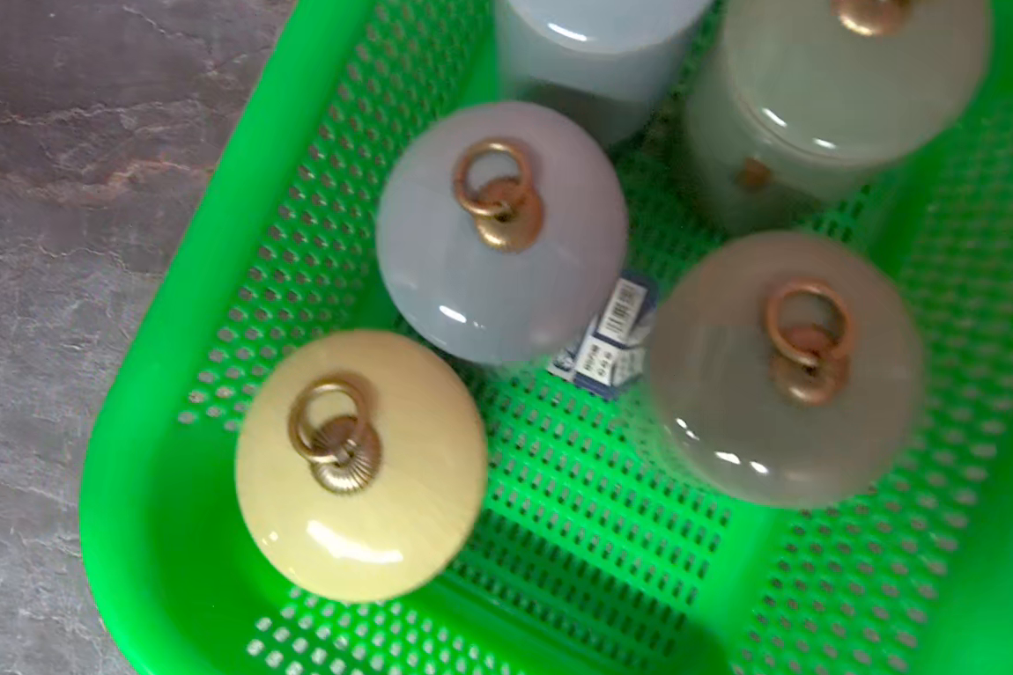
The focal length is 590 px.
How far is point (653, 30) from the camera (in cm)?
19.1
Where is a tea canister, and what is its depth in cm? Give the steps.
Position in the image: (359, 463)
Opposite edges: (235, 465), (486, 465)
Span in the image = 486 − 235 = 251 px
True span ≈ 7.8 cm
Distance from the camera = focal length × true span ÷ span in the image = 590 × 7.8 ÷ 251 = 18.3 cm
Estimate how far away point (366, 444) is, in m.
0.174
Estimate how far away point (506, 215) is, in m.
0.178
